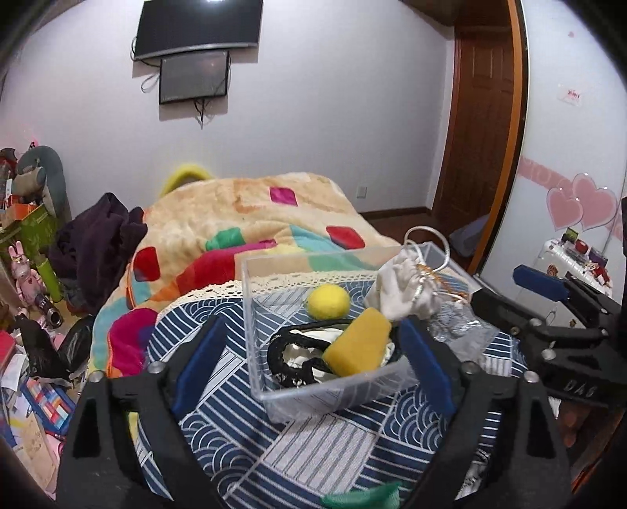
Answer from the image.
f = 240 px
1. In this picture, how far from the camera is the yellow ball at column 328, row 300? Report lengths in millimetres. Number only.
257
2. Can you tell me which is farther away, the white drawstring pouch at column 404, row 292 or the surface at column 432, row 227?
surface at column 432, row 227
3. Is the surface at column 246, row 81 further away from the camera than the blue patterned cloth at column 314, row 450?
Yes.
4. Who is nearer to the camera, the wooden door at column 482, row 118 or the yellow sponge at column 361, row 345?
yellow sponge
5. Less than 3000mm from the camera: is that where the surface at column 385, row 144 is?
Yes.
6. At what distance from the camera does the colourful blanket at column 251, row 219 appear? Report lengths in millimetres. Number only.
602
